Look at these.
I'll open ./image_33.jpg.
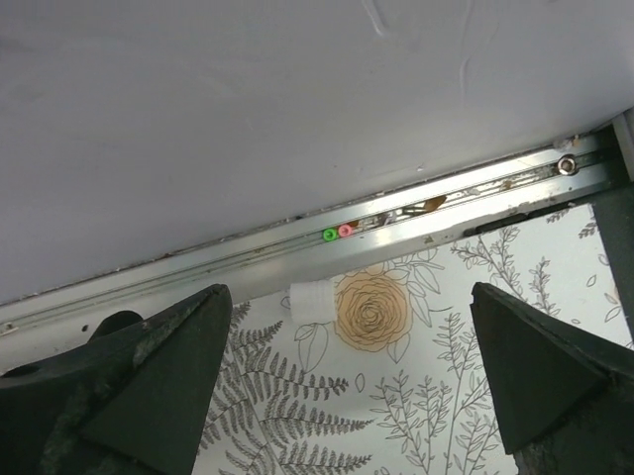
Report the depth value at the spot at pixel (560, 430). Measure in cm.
~8.3 cm
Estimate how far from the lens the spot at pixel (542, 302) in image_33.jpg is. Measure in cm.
~20.6 cm
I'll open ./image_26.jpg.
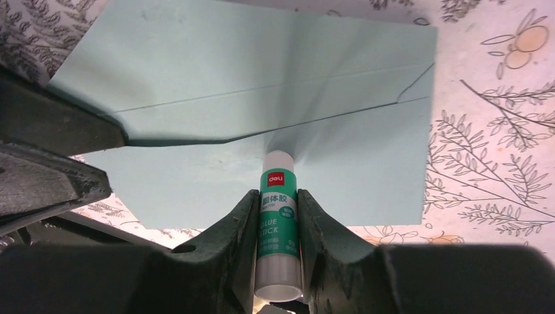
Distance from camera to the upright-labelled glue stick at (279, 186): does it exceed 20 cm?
No
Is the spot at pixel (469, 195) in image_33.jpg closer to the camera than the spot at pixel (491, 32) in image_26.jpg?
No
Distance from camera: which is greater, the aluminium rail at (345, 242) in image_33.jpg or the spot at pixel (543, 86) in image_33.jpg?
The aluminium rail at (345, 242) in image_33.jpg
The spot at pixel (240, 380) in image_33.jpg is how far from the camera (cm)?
~22.0 cm
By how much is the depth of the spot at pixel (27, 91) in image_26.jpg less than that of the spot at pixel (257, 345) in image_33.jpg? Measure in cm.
7.0 cm
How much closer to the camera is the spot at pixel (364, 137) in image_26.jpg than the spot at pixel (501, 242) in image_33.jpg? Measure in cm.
6.2 cm
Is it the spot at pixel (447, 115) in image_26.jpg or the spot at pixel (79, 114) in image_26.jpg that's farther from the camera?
The spot at pixel (79, 114) in image_26.jpg
